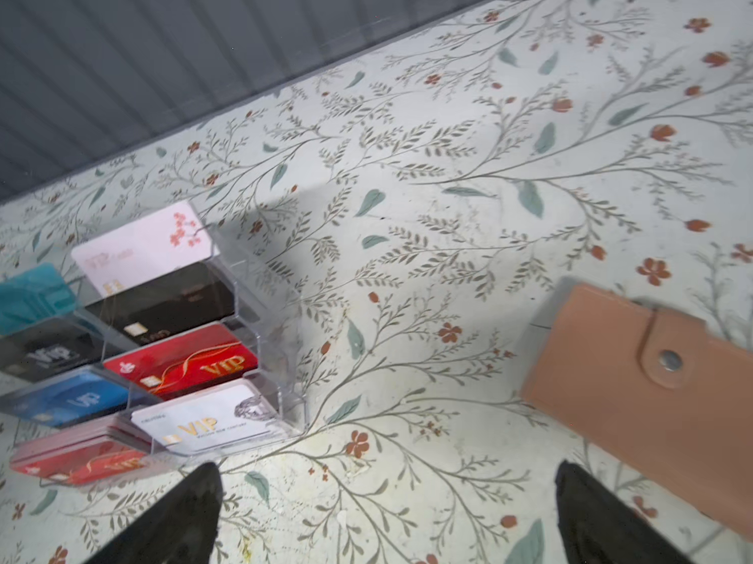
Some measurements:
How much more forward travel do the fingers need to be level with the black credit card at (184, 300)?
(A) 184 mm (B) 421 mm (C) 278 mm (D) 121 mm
(D) 121 mm
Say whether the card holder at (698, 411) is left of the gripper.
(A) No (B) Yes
(A) No
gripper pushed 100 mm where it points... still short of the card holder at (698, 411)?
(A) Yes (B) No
(B) No
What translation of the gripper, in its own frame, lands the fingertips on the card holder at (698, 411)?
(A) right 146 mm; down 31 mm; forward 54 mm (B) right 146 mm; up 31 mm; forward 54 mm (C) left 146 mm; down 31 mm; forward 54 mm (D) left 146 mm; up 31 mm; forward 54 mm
(A) right 146 mm; down 31 mm; forward 54 mm
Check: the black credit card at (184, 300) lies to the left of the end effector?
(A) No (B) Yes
(B) Yes
